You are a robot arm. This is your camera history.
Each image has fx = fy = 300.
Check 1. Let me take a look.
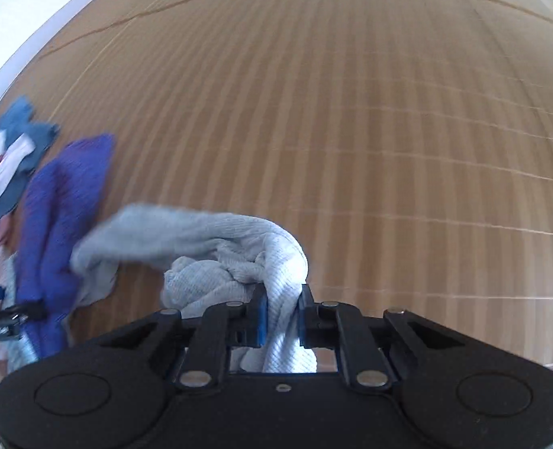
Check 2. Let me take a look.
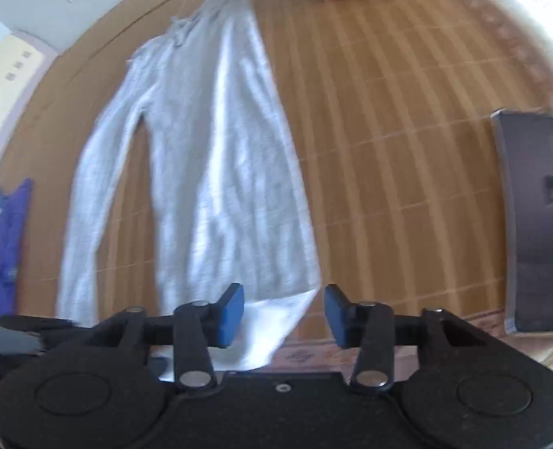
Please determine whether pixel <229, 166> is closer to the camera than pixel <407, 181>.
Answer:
No
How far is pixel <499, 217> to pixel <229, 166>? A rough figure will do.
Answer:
248 mm
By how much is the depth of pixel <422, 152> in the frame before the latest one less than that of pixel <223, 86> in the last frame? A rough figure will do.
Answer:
51 mm
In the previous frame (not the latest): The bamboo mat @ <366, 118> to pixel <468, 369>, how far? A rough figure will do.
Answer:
314 mm
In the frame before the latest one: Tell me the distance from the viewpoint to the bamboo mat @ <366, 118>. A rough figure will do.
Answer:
319 mm
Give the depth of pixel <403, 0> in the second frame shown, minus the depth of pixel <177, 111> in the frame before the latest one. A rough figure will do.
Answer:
-121 mm
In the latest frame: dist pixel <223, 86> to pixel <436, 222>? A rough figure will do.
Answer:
285 mm
